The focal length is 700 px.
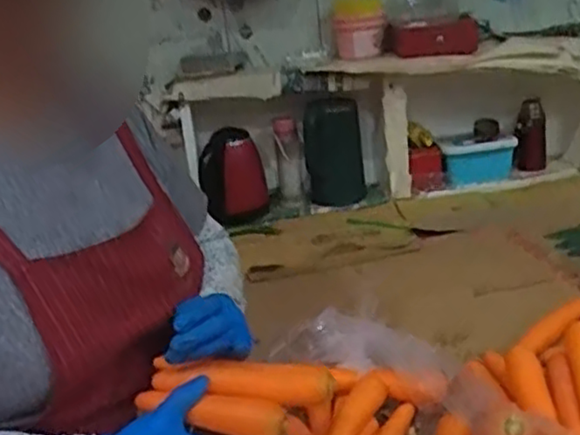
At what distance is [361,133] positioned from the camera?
65.98 inches

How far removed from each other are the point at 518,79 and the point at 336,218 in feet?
1.87

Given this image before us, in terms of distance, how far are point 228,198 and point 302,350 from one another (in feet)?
2.93

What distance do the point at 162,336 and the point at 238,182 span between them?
1033 mm

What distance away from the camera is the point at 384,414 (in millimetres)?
884

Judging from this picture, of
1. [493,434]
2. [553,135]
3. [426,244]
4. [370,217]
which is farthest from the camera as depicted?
[553,135]

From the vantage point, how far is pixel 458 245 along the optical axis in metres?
1.39

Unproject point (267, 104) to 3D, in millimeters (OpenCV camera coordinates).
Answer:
(-52, -265, 1631)

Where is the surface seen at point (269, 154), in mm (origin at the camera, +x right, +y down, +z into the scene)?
(-51, -158, 1734)

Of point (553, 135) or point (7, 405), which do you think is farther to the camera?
point (553, 135)

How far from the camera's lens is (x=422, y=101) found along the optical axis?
166.2 cm

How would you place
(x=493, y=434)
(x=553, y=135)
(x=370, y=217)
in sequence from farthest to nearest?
(x=553, y=135), (x=370, y=217), (x=493, y=434)

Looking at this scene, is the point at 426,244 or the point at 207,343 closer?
the point at 207,343

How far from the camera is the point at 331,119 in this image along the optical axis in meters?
1.64

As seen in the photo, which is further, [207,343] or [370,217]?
[370,217]

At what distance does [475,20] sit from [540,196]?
1.435 ft

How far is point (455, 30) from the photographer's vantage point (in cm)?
158.3

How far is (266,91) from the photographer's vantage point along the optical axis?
1680mm

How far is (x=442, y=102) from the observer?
1673 millimetres

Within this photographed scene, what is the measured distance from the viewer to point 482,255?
4.336 feet

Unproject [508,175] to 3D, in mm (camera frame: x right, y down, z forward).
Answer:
(547, -106, 1736)

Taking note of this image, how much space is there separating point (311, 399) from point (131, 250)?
253 millimetres

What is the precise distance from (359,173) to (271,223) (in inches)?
10.01
